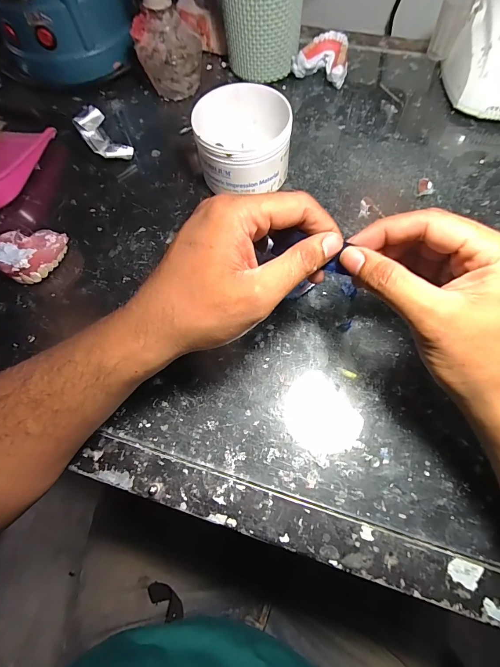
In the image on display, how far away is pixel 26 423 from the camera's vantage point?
191 millimetres

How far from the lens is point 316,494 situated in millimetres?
225

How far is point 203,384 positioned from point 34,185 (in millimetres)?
305

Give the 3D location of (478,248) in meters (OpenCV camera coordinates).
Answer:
(0.121, -0.044, 0.168)

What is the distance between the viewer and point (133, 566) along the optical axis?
39.3 cm

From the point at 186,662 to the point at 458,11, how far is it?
0.686 meters

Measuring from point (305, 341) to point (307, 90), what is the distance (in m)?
0.351

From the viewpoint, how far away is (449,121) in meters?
0.384

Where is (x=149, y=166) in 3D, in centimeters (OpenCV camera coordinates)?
(-11.2, -18.6, 37.6)

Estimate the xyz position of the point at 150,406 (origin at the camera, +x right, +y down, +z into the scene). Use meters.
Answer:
(-0.080, 0.060, 0.258)

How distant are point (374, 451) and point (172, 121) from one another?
0.429 meters

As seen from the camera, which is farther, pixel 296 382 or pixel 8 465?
pixel 296 382

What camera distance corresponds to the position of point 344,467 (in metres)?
0.230

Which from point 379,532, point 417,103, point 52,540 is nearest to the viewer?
point 379,532

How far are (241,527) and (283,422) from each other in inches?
3.16

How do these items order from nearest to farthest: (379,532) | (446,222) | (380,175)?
(446,222) → (379,532) → (380,175)

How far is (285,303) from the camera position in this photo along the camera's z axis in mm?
291

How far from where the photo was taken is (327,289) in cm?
29.4

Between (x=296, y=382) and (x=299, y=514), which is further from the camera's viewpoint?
(x=296, y=382)

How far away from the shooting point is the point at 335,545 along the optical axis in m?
0.210

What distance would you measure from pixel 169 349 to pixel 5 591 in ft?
3.782

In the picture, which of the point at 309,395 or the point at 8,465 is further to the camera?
the point at 309,395

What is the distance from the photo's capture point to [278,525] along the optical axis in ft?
0.715
